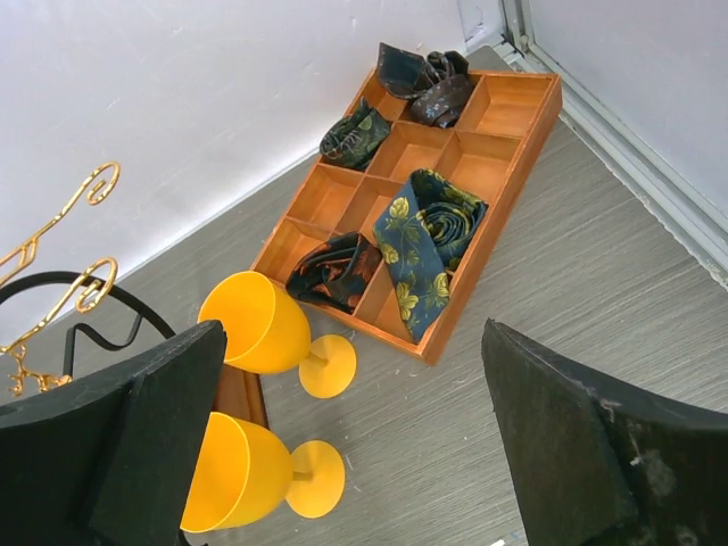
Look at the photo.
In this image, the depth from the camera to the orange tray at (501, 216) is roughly 47 cm.
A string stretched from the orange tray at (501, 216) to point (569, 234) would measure 7 cm.
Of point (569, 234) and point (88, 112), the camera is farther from point (88, 112).
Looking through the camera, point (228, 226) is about 70 cm away.
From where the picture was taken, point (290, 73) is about 60 cm away.
